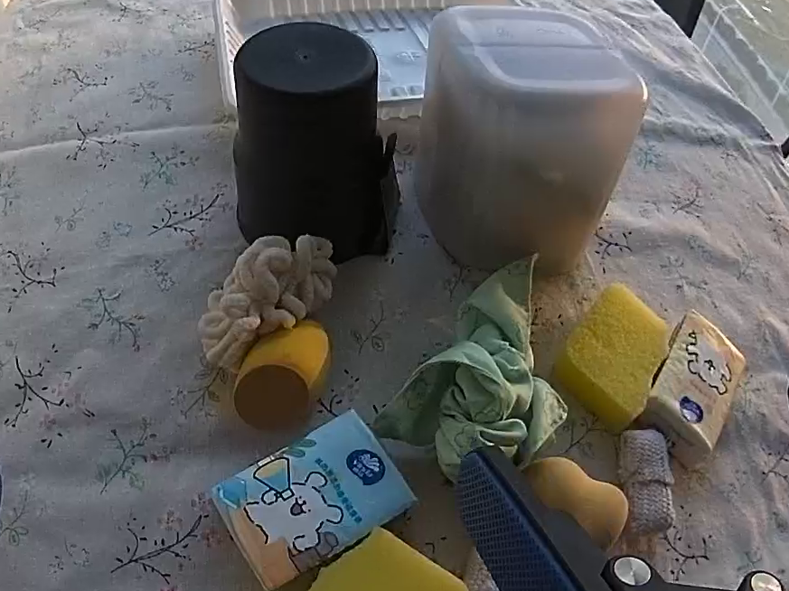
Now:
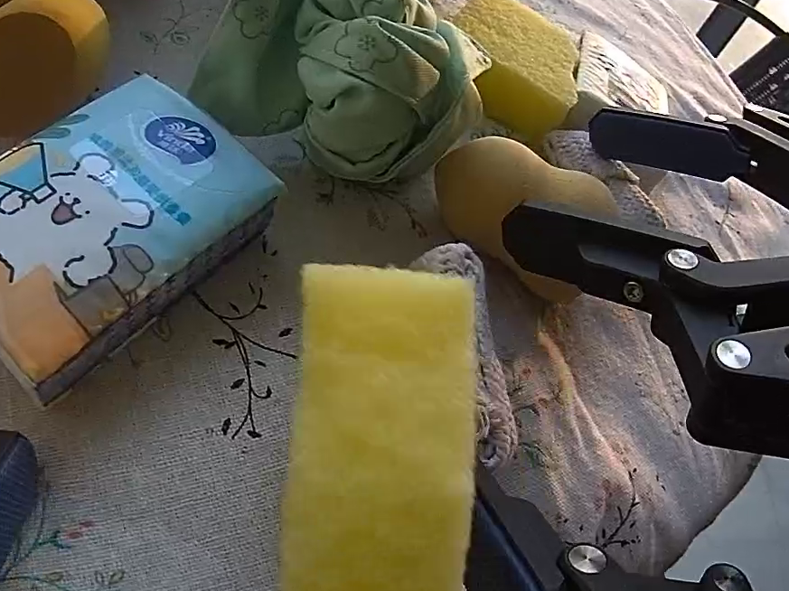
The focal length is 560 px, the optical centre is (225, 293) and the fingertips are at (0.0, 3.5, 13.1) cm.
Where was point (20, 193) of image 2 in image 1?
[274, 492]
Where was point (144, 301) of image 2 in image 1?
[330, 557]
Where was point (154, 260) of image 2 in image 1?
[339, 541]
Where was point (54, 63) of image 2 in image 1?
[296, 397]
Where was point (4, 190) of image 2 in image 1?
[266, 488]
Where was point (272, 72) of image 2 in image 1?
[424, 422]
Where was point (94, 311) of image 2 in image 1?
[305, 563]
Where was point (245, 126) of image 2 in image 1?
[405, 441]
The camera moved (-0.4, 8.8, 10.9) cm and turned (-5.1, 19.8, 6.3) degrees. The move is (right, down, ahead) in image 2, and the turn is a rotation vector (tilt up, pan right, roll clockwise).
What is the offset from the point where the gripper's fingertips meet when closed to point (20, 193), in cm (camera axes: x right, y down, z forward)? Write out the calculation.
In image 1: (274, 492)
Lens distortion: too large to triangulate
Depth by eye ~ 11.9 cm
Right of the camera ~ -4.6 cm
Down from the camera ~ -2.2 cm
From the fingertips = (right, down, depth) - fingertips = (-4.6, -2.2, 11.9) - (0.0, 3.5, 13.1) = (-4.6, -5.7, -1.2) cm
Between the fingers? no
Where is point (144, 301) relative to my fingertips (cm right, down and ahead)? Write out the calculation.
In image 1: (330, 557)
Lens distortion: too large to triangulate
Depth by eye ~ 11.8 cm
Right of the camera = (x - centre x) * depth / focal length = (144 - 225) * 11.8 / 560 = -1.7 cm
Down from the camera = (y - centre y) * depth / focal length = (301 - 293) * 11.8 / 560 = 0.2 cm
From the fingertips = (right, down, depth) - fingertips = (-1.7, 0.2, 11.8) - (0.0, 3.5, 13.1) = (-1.7, -3.3, -1.3) cm
Between the fingers? no
